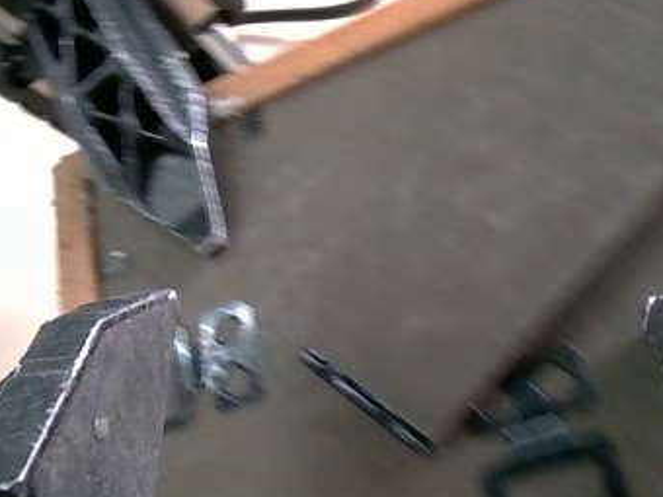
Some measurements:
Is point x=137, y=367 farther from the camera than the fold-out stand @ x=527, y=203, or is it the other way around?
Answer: The fold-out stand @ x=527, y=203.
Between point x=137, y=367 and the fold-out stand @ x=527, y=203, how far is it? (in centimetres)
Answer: 6.7 cm.
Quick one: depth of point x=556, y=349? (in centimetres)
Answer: 11.6 cm.
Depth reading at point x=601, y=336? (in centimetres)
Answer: 11.4 cm.
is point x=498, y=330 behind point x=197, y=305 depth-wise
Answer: No.
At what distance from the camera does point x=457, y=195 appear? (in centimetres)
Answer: 13.0 cm.
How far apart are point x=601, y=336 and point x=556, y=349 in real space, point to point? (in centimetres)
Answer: 0.7 cm.
